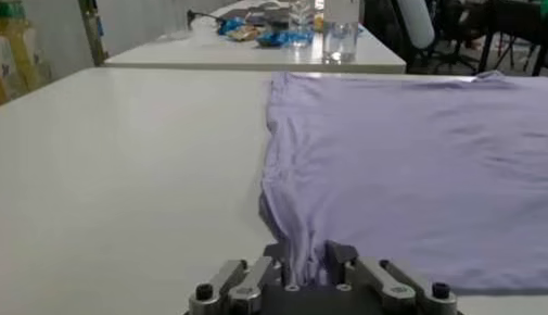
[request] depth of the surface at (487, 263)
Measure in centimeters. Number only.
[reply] 24.4
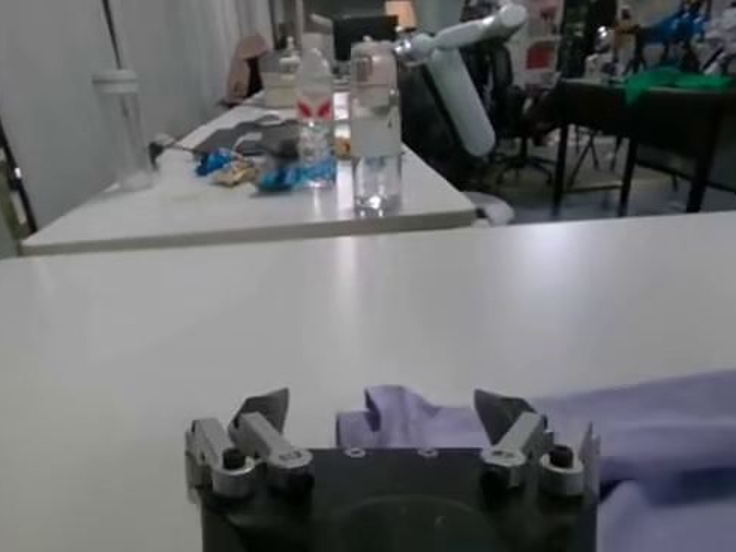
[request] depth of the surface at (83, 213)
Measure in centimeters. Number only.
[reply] 72.7
